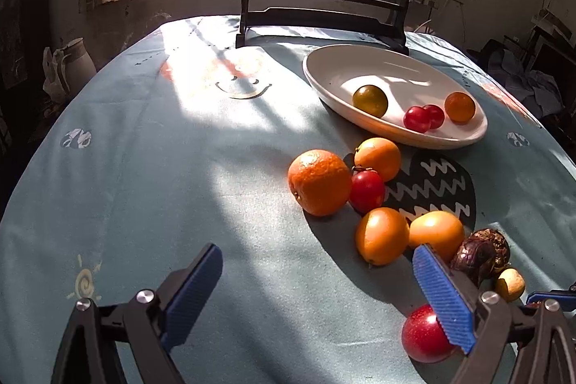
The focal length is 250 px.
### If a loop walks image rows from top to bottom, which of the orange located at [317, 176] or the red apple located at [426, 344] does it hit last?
the red apple

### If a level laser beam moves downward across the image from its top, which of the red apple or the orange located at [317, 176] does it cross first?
the orange

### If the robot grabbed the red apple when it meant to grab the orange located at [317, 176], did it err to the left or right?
right

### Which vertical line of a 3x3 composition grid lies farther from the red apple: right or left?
left

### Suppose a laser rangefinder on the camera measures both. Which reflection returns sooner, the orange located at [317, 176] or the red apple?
the red apple

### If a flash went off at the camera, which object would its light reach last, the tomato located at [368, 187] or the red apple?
the tomato

